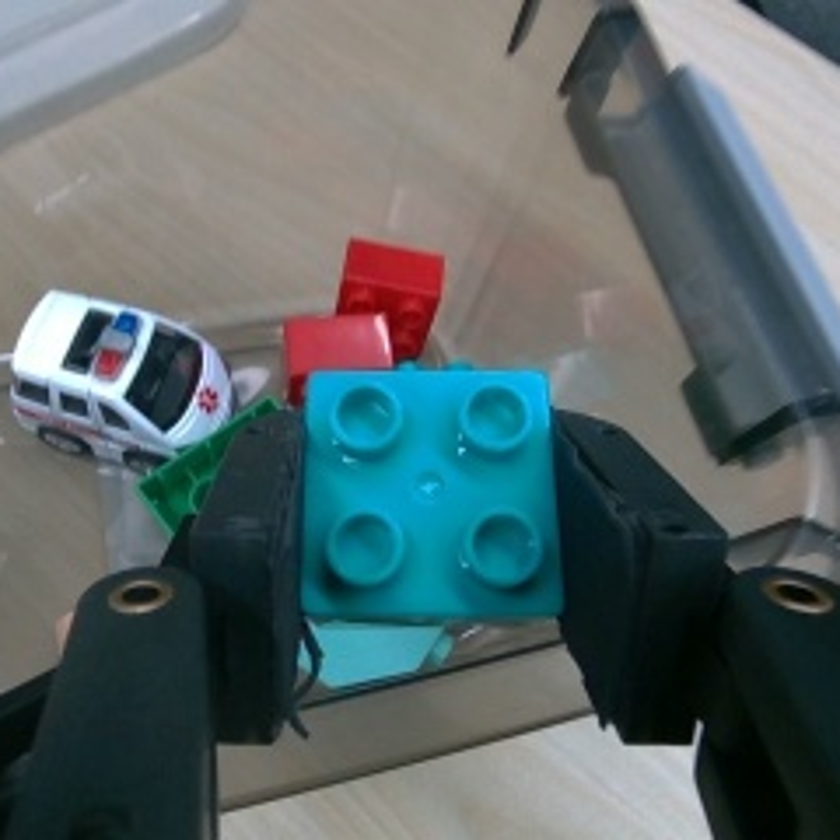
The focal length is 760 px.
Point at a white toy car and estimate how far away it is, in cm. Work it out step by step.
Pixel: (120, 390)
Edge pixels: (16, 358), (230, 412)
Span in pixels = √((230 − 16)² + (412 − 358)²) = 221 px
Physical span ≈ 6.2 cm
Distance = focal length × physical span ÷ span in pixels = 760 × 6.2 ÷ 221 = 21.3 cm
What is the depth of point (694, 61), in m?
0.35
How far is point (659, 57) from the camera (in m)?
0.16
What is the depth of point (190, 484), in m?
0.22
